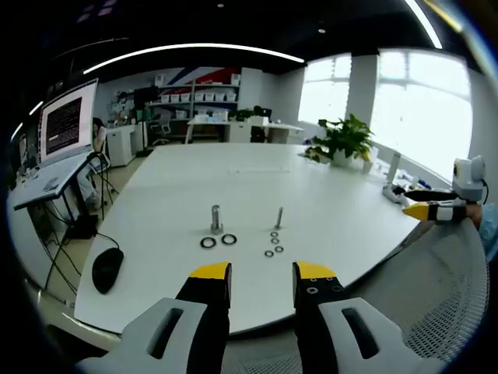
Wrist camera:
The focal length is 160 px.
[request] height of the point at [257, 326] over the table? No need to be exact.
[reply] 0 centimetres
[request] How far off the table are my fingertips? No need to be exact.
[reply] 17 centimetres
